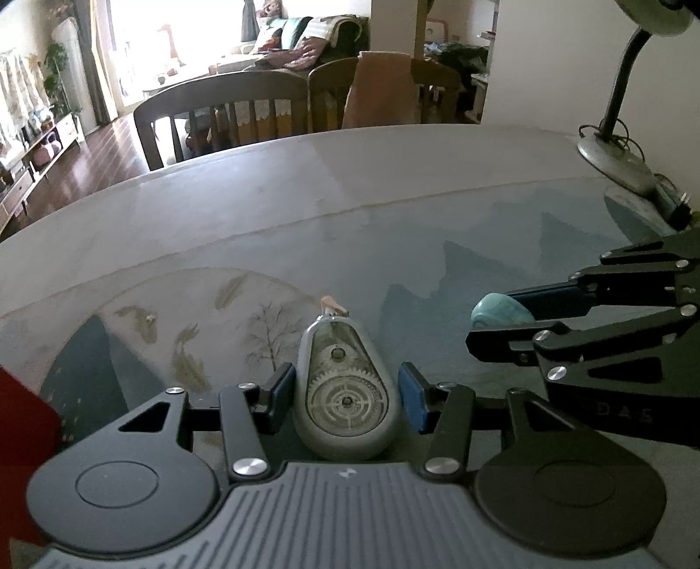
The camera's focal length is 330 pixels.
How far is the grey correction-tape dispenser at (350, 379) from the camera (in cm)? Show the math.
True span ≈ 4.5 cm
Opposite edges: (296, 375), (395, 384)
Span in the image = √((395 - 296)² + (384 - 375)²) = 99 px
Distance from the camera = focal length · true span / span in the image = 330 · 4.5 / 99 = 15.0 cm
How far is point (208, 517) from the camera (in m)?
0.043
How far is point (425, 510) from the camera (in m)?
0.045
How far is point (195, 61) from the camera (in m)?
3.068
